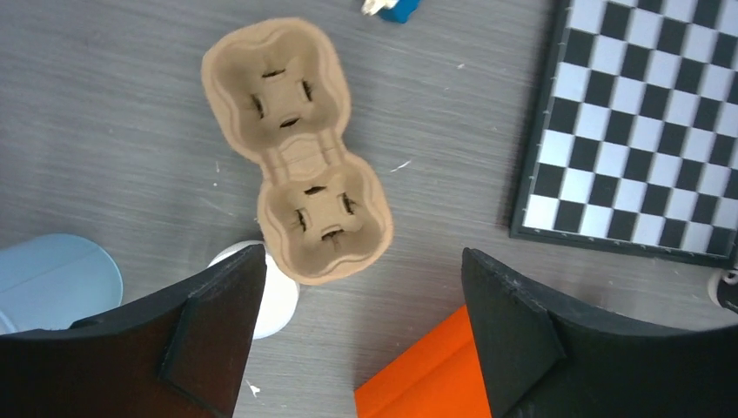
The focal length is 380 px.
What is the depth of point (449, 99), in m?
0.402
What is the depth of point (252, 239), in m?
0.390
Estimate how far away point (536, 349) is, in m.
0.086
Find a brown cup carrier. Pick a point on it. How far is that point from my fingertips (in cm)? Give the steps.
Where the fingertips would meet: at (362, 256), depth ≈ 14.9 cm
Brown cup carrier: at (272, 73), depth ≈ 33.6 cm
Forward = object depth - fingertip depth = 33.6 - 14.9 = 18.7 cm
Right of the fingertips ≈ -8.4 cm
Down from the fingertips ≈ -14.1 cm
Distance = √(forward² + right² + down²) = √(18.7² + (-8.4)² + (-14.1)²) = 24.9 cm
